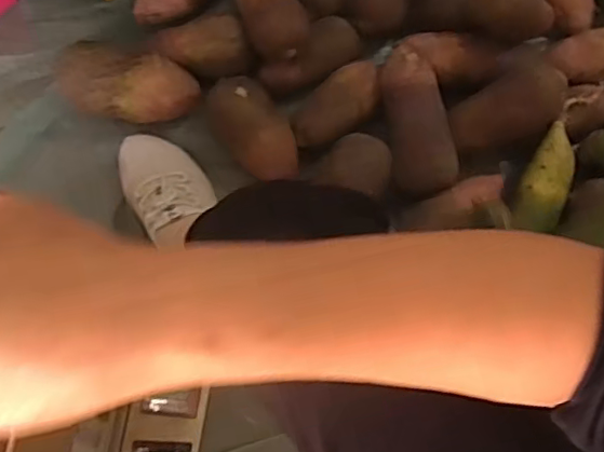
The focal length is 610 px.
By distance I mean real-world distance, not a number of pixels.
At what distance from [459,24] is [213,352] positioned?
2.220 feet

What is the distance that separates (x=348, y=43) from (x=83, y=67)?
0.311 meters

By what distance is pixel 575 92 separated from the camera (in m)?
0.753

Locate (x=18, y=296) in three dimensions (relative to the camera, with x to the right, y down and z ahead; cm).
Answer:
(-8.4, 2.1, 18.3)

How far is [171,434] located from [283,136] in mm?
354

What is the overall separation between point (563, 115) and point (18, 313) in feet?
2.263

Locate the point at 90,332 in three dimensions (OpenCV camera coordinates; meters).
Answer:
(-0.063, 0.032, 0.183)

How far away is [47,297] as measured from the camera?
184 millimetres

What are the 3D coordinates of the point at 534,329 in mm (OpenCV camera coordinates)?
(83, 37, 218)

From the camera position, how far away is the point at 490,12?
0.695m

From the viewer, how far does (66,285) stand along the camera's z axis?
186mm

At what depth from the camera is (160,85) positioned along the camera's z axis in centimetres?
71.1

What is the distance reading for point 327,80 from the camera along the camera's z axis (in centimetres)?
76.3

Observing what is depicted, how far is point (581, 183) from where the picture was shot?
0.731 meters

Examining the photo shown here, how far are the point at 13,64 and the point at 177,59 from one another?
0.227m

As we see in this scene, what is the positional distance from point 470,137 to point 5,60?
1.910 ft

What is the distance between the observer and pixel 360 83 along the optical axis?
753 millimetres

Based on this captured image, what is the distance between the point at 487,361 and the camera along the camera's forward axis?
0.722 ft
